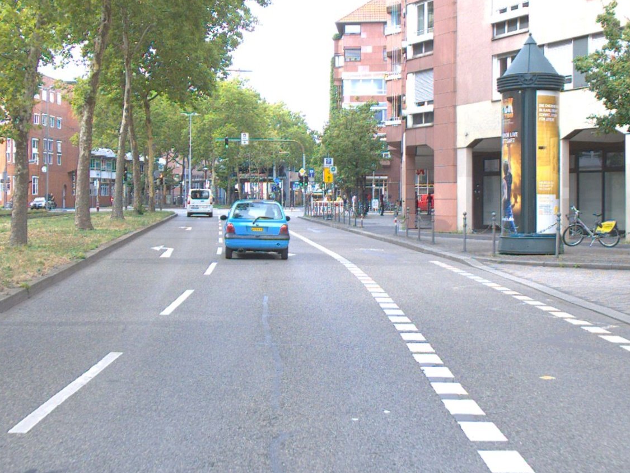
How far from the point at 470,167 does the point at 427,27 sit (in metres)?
6.06

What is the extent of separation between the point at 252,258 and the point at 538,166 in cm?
749

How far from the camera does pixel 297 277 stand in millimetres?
17154

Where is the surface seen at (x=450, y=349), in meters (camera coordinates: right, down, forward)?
(1.39, 1.11, 9.42)

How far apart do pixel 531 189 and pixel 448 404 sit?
54.9 ft

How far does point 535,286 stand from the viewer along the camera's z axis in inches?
646

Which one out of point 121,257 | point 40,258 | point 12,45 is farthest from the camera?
point 121,257

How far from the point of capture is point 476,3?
3346 centimetres

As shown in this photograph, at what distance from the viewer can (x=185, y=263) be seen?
20.4m

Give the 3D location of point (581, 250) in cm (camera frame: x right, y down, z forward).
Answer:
(689, 35, 2361)

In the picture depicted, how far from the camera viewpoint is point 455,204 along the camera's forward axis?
34793 millimetres

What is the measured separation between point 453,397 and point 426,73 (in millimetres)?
30367

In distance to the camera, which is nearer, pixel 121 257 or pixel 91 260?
pixel 91 260

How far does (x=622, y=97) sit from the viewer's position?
22.0m

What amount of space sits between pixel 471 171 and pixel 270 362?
32.4m

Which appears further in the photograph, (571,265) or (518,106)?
(518,106)

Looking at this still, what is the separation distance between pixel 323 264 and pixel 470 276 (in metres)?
3.46

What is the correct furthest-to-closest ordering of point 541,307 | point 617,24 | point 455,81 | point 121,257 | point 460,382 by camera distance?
point 455,81 → point 617,24 → point 121,257 → point 541,307 → point 460,382

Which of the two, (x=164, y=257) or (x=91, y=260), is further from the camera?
(x=164, y=257)

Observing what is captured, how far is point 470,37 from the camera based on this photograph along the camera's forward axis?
33.9 meters

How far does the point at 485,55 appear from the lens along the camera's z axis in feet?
108

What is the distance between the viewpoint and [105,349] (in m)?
8.93

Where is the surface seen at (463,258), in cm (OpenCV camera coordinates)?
(367, 50, 2255)
